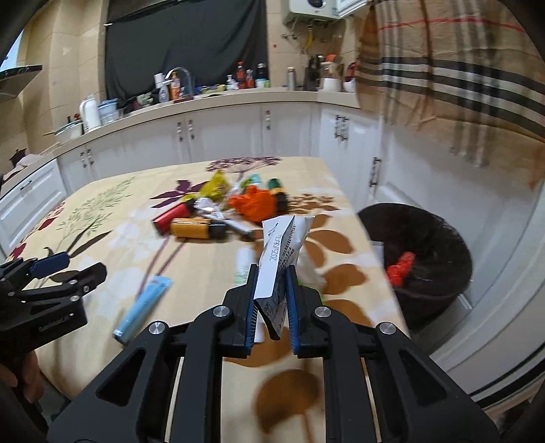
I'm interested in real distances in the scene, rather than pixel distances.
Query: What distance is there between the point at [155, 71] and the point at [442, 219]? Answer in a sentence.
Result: I get 80.3 inches.
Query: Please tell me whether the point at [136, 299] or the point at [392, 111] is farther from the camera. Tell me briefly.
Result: Probably the point at [392, 111].
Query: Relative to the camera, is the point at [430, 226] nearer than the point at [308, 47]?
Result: Yes
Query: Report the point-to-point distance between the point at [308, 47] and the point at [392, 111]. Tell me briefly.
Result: Roughly 52.1 inches in a straight line.
